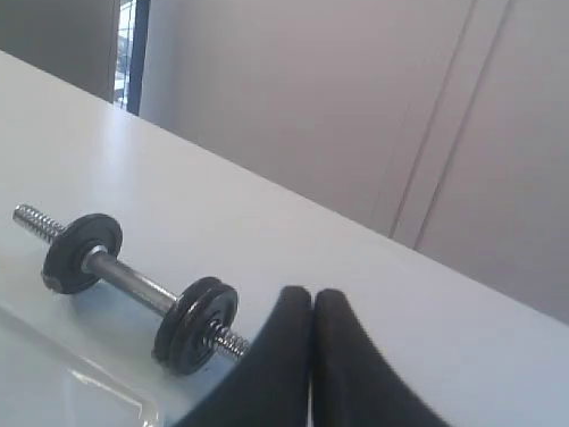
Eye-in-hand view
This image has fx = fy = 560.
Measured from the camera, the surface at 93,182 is 33.2 inches away.
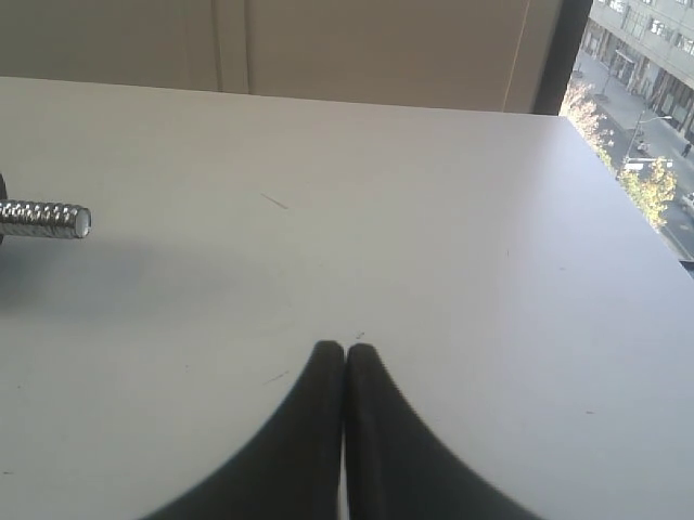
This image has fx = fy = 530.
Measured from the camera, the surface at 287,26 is 34.2 inches away.
